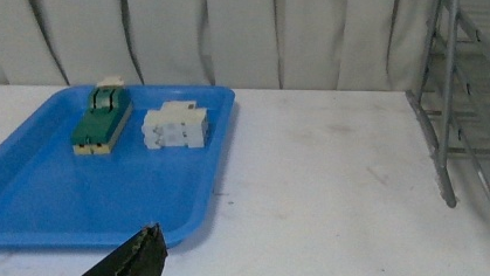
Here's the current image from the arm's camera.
Left or right of the gripper: the rack seen at (480, 45)?
=> right
If the end effector travels 500 millimetres straight along where it's pointed, does it stop short of the rack seen at (480, 45)?
=> no
